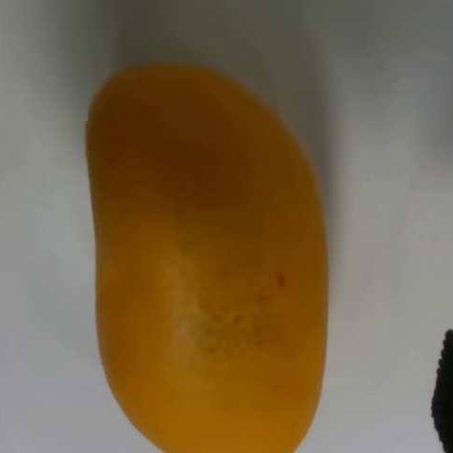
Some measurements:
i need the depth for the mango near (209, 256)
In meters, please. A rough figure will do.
Approximately 0.12 m.
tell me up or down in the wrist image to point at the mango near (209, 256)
Up.
